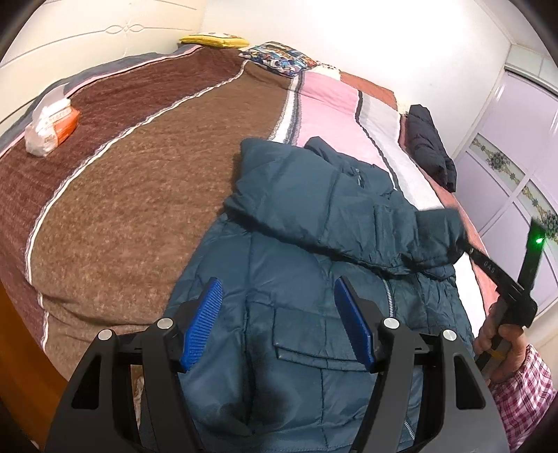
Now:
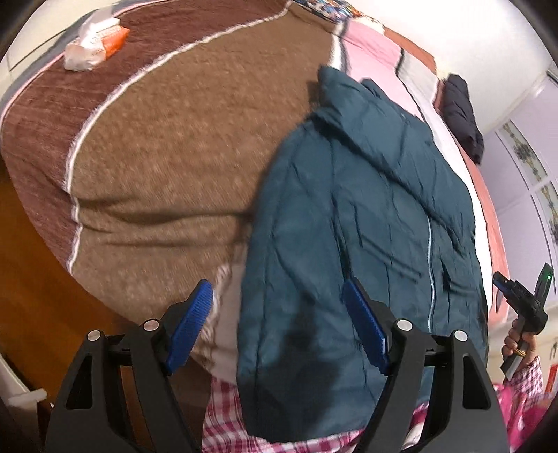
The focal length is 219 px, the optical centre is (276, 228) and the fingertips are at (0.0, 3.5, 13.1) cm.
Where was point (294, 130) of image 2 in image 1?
[214, 225]
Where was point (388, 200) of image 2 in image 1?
[326, 287]
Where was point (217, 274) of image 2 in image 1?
[138, 382]
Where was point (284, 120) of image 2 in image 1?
[207, 212]
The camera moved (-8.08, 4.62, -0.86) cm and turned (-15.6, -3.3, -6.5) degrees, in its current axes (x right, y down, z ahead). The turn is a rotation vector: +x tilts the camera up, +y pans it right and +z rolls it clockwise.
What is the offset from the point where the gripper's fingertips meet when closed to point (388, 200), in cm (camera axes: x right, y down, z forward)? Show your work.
Match in image 1: (326, 287)
Lens distortion: too large to triangulate
Estimated depth: about 25.7 cm
Right of the camera: about 14.6 cm
Down from the camera: about -3.8 cm
Offset = (right, down, depth) - fingertips = (14.6, -3.8, 25.7) - (0.0, 3.5, 13.1) = (14.6, -7.3, 12.6) cm
Between the fingers? no
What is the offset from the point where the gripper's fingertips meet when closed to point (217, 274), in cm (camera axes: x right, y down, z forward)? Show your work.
Match in image 1: (138, 382)
Lens distortion: too large to triangulate
Estimated depth: about 17.7 cm
Right of the camera: about -5.1 cm
Down from the camera: about 3.9 cm
Offset = (right, down, depth) - fingertips = (-5.1, 3.9, 17.7) - (0.0, 3.5, 13.1) = (-5.1, 0.4, 4.6) cm
Between the fingers? no
